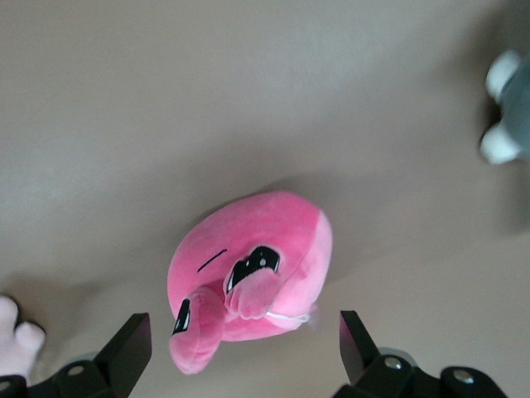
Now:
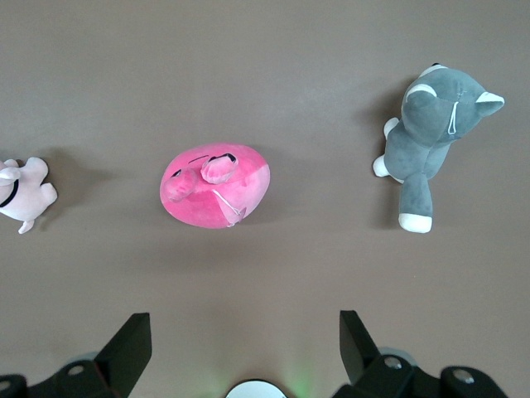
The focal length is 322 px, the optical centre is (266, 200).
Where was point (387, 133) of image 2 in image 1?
[499, 87]
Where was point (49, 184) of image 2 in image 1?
[26, 325]
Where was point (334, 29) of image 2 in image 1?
out of view
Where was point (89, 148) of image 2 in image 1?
[56, 260]
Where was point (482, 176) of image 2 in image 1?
out of view
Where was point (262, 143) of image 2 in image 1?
[296, 170]
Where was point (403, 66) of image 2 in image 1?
out of view
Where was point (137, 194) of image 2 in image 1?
[145, 298]
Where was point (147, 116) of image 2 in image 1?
[115, 190]
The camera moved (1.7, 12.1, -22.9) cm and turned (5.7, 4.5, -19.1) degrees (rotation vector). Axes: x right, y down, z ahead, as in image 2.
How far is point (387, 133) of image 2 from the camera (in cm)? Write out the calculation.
Same point in image 1: (499, 87)
Lens distortion: small
With the camera's turn undone = (499, 87) rotated by (-5.7, -4.5, 19.1) degrees = (476, 198)
Disparity in x = 476 − 387 = 89 px
Pixels from centre = 476 − 266 = 210 px
Depth = (focal length × move right − pixels from centre × move ahead) ÷ disparity = (322 × 1.7 − 210 × (-22.9)) ÷ 89 = (547.4 − (-4809)) ÷ 89 = 5356.4 ÷ 89 = 60.2 cm
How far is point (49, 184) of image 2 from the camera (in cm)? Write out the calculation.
Same point in image 1: (26, 325)
Lens distortion: small
With the camera's turn undone = (26, 325) rotated by (-5.7, -4.5, 19.1) degrees = (-62, 272)
Disparity in x = -62 − 49 = -111 px
Pixels from centre = -62 − 266 = -328 px
Depth = (focal length × move right − pixels from centre × move ahead) ÷ disparity = (322 × 1.7 − (-328) × (-22.9)) ÷ (-111) = (547.4 − 7511.2) ÷ (-111) = -6963.8 ÷ (-111) = 62.7 cm
